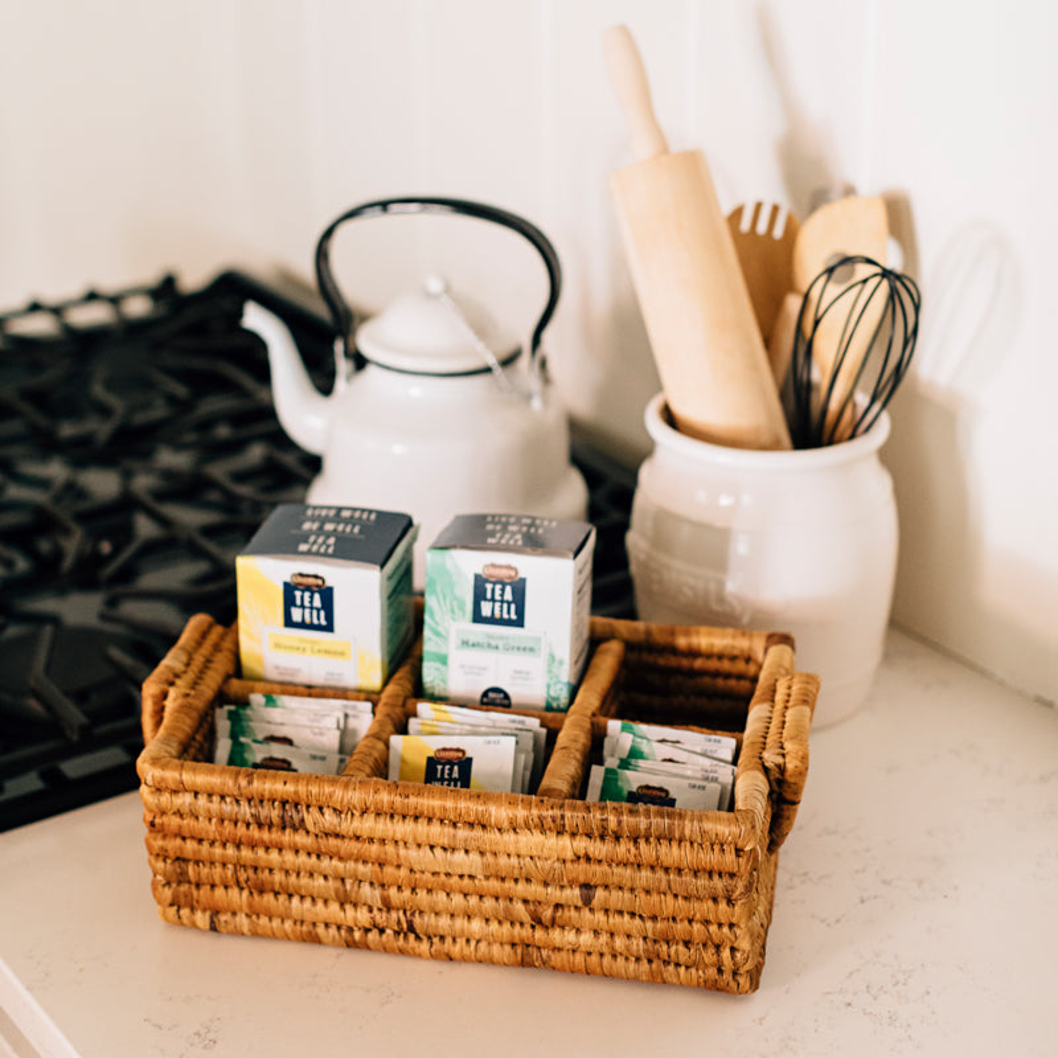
Question: For this image, is the spot at (581, 726) less than 0.64 m away from the camera?
Answer: No.

Question: Find the distance between the white enamel kettle and the camera. (in m)
Answer: 1.3 m.

Question: Is the black wire whisk nearer the camera than the woven basket tray, or is it the reverse?
Answer: The woven basket tray.

Question: Please report the distance between the lens and the wooden rolling pin. (in m)
Answer: 1.2 m.

Question: How far away from the viewer does the white ceramic utensil crock sit (m)?
Answer: 1.2 m.

Question: From where this photo was taken, how far away is the spot at (254, 643) (m)?
Answer: 1.2 m.

Question: What depth does the camera see the spot at (954, 677) at (m)?
Answer: 1.3 m.

